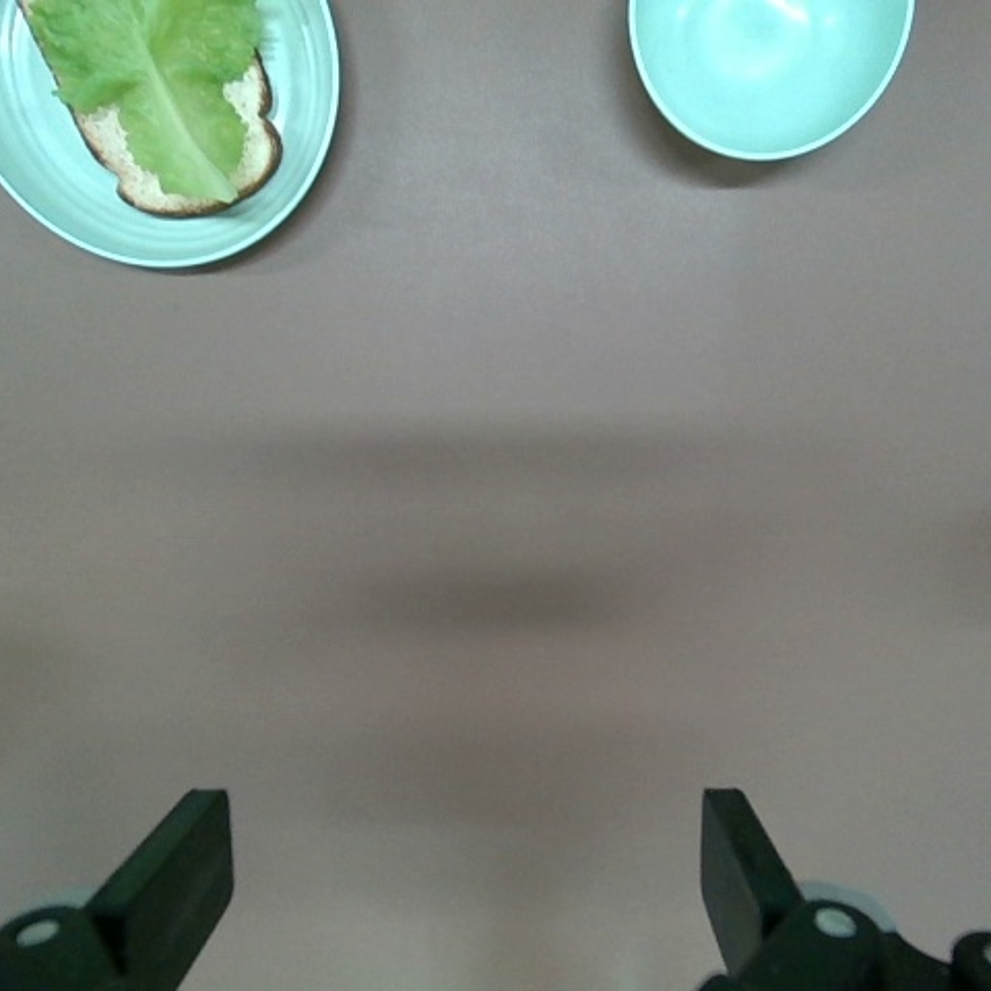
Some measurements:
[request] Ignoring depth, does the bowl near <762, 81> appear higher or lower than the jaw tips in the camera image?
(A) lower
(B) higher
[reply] B
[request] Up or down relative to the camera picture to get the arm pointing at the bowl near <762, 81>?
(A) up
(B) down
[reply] A
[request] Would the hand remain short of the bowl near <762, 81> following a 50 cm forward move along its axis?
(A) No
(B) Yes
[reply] A
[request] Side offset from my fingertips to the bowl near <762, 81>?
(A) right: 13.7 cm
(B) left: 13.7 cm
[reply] A
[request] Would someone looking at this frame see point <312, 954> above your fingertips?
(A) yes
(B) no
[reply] B
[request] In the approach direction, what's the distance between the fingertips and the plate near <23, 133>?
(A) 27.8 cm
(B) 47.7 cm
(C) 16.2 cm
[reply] A
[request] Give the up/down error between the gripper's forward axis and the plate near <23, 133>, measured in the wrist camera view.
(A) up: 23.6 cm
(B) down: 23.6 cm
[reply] A
